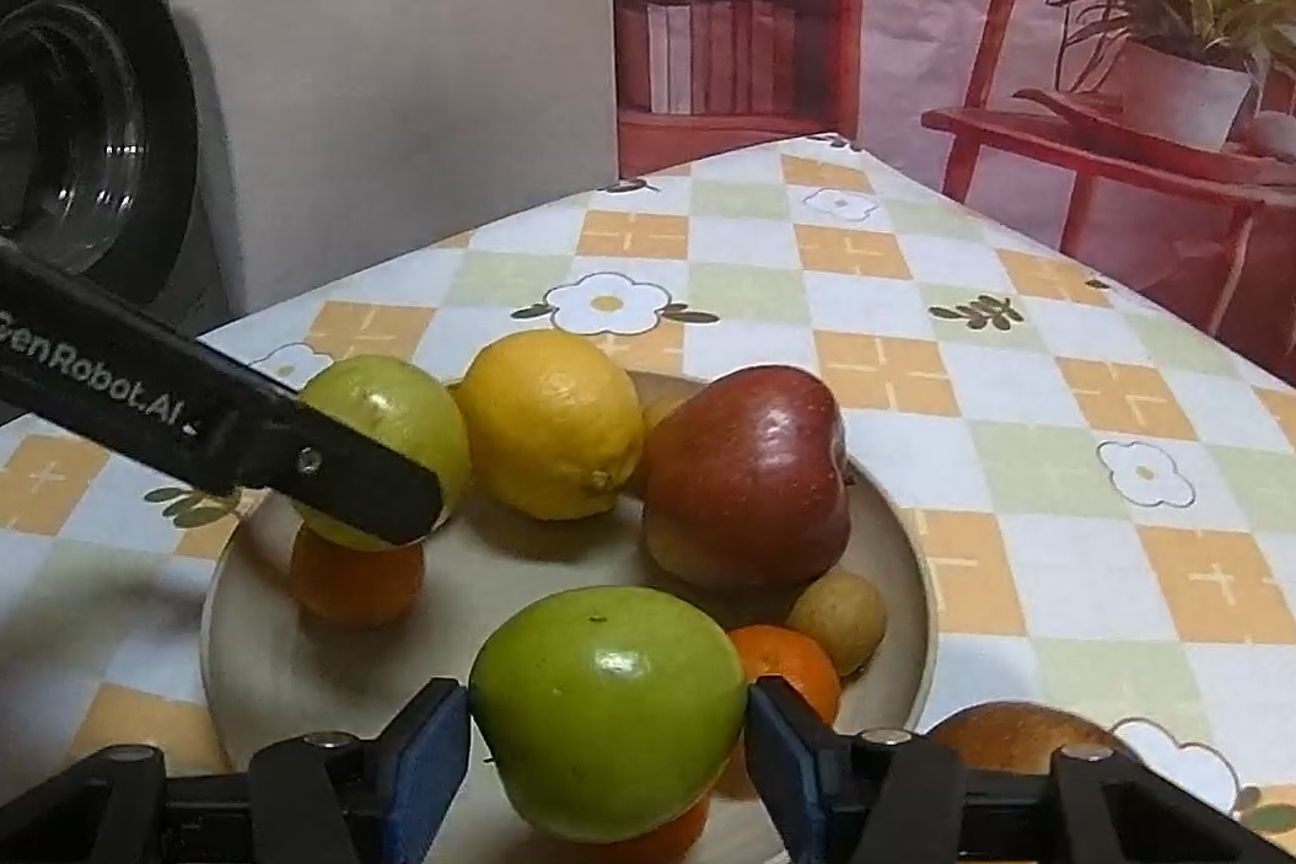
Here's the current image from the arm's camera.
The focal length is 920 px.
Operator: Suppose the wrist-camera picture is spun 180 degrees. Of the green fruit seen at (603, 695) or the red apple seen at (746, 467), which ends up closer to the image's top?
Robot: the green fruit
Operator: For a person standing where the camera is and facing the same way, which hand, right or left, is nearer to the beige bowl seen at (283, 672)?
Robot: left
Operator: If the robot visits the red apple seen at (746, 467) first and then the lemon seen at (548, 412), which way does it travel between them, right or left?
Robot: left
